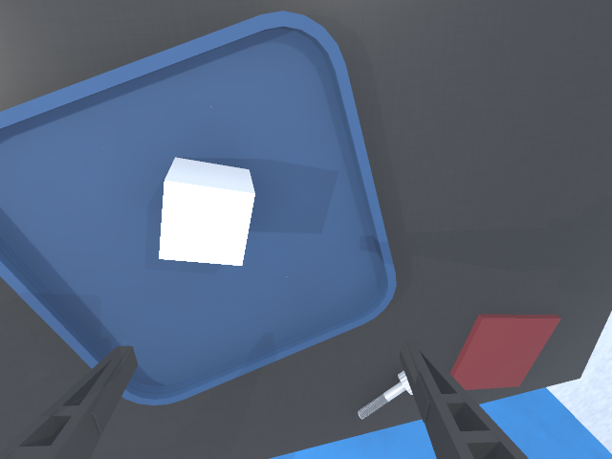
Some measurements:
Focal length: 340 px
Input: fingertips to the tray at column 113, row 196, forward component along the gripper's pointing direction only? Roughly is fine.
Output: around 84 millimeters
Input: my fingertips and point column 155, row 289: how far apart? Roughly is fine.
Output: around 122 millimeters
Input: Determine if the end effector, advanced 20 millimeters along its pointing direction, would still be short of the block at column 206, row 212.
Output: yes
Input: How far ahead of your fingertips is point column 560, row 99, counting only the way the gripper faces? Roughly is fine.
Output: around 136 millimeters
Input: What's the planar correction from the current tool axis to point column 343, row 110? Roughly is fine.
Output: right by 36 millimeters, up by 72 millimeters
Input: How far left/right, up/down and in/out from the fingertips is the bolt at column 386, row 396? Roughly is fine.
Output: right by 87 millimeters, down by 167 millimeters, forward by 115 millimeters
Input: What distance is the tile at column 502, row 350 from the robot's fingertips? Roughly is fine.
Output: around 284 millimeters
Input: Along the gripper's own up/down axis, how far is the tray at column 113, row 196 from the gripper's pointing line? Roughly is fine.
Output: up by 30 millimeters
